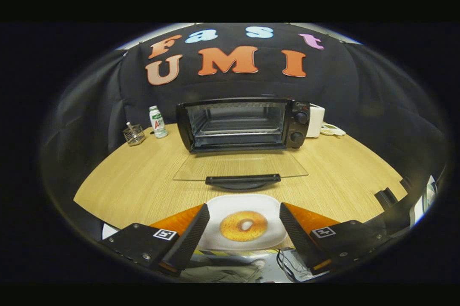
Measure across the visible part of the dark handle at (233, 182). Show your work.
True size: about 14.3 cm
Opposite edges: (206, 184), (280, 181)
Apparent size = sqrt((280 - 206)^2 + (184 - 181)^2) = 74 px
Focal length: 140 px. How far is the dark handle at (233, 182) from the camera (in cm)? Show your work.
Depth = focal length * true size / apparent size = 140 * 14.3 / 74 = 27.1 cm
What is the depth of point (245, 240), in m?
0.18
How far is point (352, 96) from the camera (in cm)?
74.6
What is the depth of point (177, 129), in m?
0.64
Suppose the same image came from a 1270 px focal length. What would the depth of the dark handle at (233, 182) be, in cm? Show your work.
Depth = focal length * true size / apparent size = 1270 * 14.3 / 74 = 245.4 cm
